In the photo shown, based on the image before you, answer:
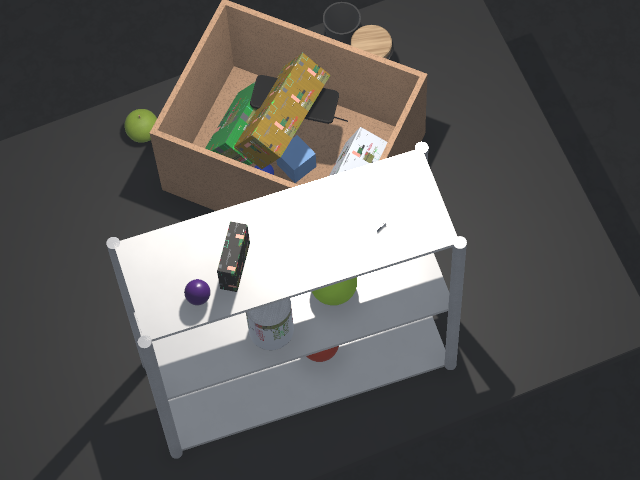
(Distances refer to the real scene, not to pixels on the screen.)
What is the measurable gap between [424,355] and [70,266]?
0.664 m

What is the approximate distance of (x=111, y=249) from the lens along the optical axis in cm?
307.0

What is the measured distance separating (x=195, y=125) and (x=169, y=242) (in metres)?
0.653

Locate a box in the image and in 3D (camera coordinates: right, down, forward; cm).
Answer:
(282, 111), at (-6.6, -22.5, 348.8)

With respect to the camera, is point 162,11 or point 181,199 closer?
point 181,199

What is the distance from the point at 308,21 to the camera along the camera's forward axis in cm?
465.0

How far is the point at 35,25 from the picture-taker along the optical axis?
466.8 centimetres

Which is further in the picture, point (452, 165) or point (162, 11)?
point (162, 11)

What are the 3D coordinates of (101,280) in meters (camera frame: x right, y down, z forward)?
(-0.395, 0.073, 3.600)

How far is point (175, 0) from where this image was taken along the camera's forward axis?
4686 mm

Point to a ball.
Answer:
(197, 292)

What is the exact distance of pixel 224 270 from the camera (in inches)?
117.07

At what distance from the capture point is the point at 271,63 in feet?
12.159

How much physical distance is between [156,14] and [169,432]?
5.229 ft

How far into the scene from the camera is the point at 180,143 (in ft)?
11.372

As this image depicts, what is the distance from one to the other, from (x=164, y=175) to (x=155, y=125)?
0.505ft

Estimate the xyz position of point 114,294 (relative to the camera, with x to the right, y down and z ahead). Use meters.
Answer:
(-0.370, 0.098, 3.587)

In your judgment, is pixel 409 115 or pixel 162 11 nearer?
pixel 409 115

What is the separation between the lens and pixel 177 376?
3.240 metres
